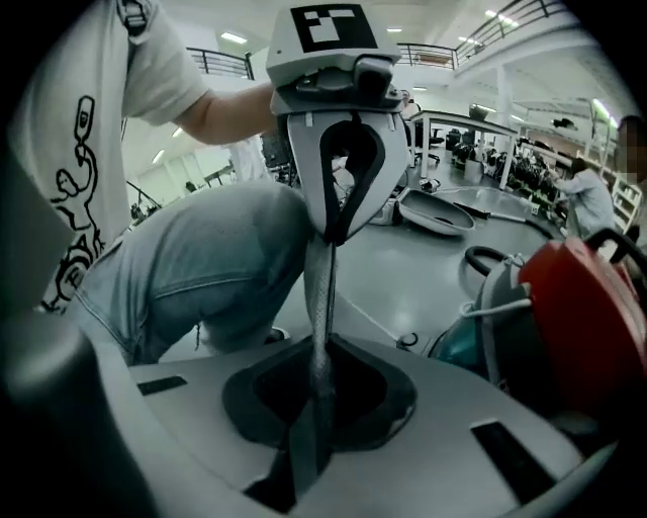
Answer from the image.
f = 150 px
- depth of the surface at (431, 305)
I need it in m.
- Maybe 0.449 metres.
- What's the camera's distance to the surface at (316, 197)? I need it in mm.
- 103 millimetres or so.
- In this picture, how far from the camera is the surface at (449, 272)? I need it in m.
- It's about 0.524 metres away.
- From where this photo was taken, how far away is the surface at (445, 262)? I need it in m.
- 0.563 metres, roughly.
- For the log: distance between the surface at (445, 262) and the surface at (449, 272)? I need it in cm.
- Looks like 5.7 centimetres.
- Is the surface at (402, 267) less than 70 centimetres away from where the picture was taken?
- yes
